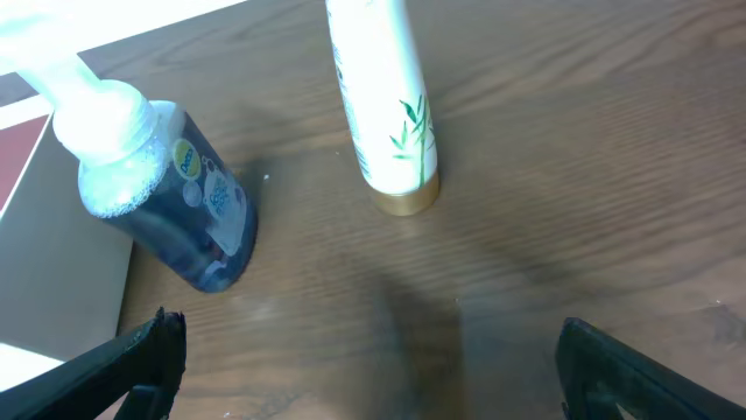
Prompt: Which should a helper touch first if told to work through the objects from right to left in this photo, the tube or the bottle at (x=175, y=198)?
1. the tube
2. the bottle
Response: 1

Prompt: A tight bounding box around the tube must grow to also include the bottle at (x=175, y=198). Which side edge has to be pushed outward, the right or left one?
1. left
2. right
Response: 1

